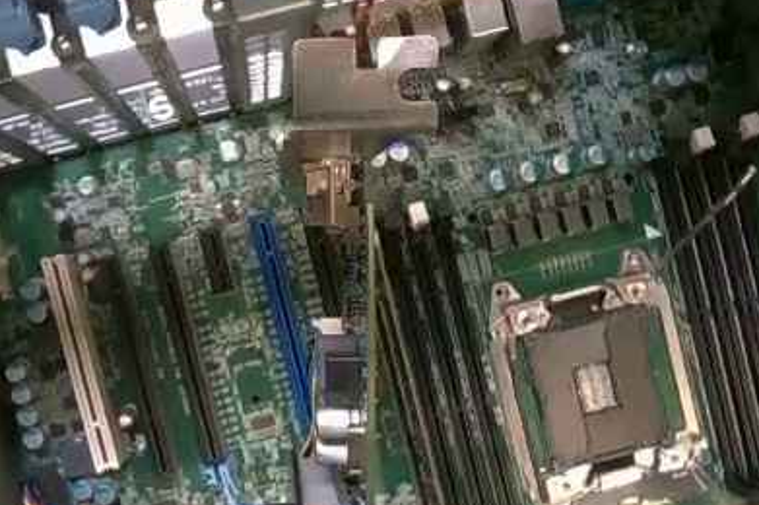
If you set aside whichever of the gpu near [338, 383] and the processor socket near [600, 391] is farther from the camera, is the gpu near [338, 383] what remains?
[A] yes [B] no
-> A
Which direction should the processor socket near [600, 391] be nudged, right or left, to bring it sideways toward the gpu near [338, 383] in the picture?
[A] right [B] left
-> B
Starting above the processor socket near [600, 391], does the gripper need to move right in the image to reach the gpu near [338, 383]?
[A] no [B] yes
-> A
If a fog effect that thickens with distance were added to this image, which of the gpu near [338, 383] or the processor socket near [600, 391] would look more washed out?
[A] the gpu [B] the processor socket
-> B
